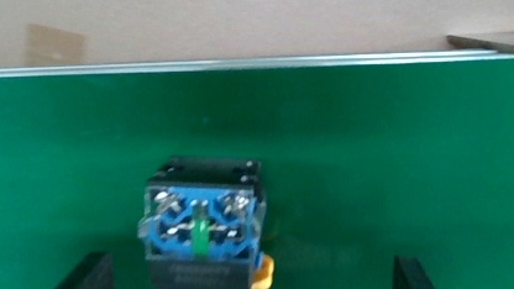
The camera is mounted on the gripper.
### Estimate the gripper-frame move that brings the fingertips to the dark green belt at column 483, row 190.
0.079 m right; 0.026 m up; 0.004 m forward.

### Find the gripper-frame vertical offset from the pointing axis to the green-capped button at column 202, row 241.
0.020 m up.

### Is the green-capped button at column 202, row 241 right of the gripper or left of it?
Left.

